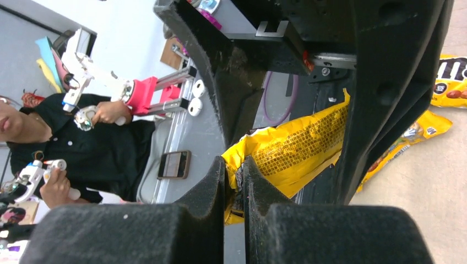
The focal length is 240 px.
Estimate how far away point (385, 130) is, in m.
0.13
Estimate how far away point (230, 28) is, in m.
0.67
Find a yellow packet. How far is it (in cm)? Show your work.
Location: (450, 89)
Edge pixels: (448, 107), (451, 55)
Apparent size = sqrt((451 - 448)^2 + (107 - 55)^2) = 52 px
Real size: about 5.9 cm
Depth = focal length * real size / apparent size = 240 * 5.9 / 52 = 27.2 cm
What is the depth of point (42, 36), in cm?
196.2
